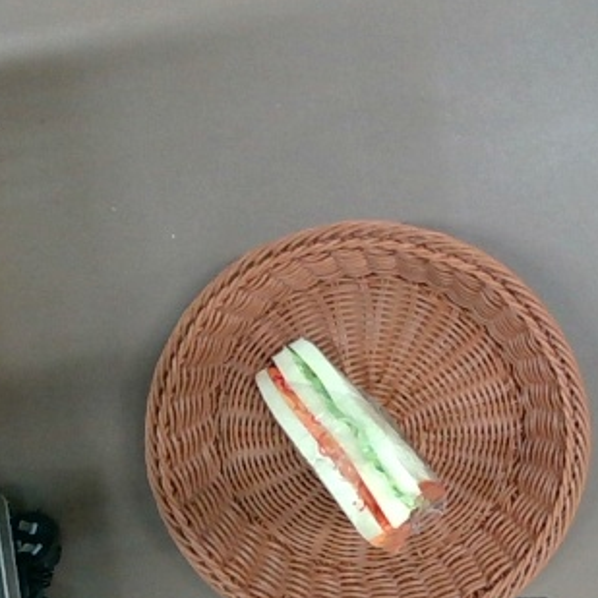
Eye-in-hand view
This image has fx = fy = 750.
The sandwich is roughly 5.5 centimeters across.
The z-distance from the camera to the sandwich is 45.4 centimeters.
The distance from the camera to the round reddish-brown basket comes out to 54.1 centimeters.
